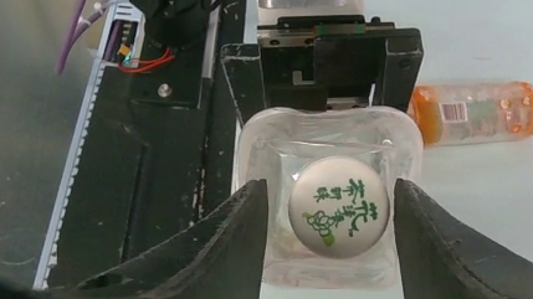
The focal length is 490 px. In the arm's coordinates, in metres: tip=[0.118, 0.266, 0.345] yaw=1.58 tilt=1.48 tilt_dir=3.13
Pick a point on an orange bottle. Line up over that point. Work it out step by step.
Orange bottle: pixel (475, 112)
Spot straight below the gripper: (329, 189)
Error right in the picture ≈ 0.213 m
Error up in the picture ≈ 0.248 m
Picture right, in the arm's axes = (cos(yaw), sin(yaw)) = (cos(1.58), sin(1.58)) = (-0.009, 1.000)
Picture up, in the arm's axes = (-sin(yaw), cos(yaw)) = (-1.000, -0.009)
Move = error right × picture right + error up × picture up = 0.213 × (-0.009, 1.000) + 0.248 × (-1.000, -0.009) = (-0.250, 0.211) m
Goal = tip + move = (0.118, 0.266) + (-0.250, 0.211) = (-0.132, 0.477) m
Length of the move = √((-0.250)² + 0.211²) = 0.327 m
Lined up before moving (within 0.02 m)? 0.327 ≥ 0.02, so no
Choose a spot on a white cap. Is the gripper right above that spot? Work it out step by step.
White cap: pixel (341, 196)
Spot straight below the gripper: (329, 189)
Error right in the picture ≈ 0.002 m
Error up in the picture ≈ -0.005 m
Picture right, in the arm's axes = (cos(yaw), sin(yaw)) = (cos(1.58), sin(1.58)) = (-0.009, 1.000)
Picture up, in the arm's axes = (-sin(yaw), cos(yaw)) = (-1.000, -0.009)
Move = error right × picture right + error up × picture up = 0.002 × (-0.009, 1.000) + (-0.005) × (-1.000, -0.009) = (0.005, 0.002) m
Goal = tip + move = (0.118, 0.266) + (0.005, 0.002) = (0.123, 0.268) m
Length of the move = √(0.005² + 0.002²) = 0.005 m
Lined up (within 0.02 m)? 0.005 < 0.02, so yes
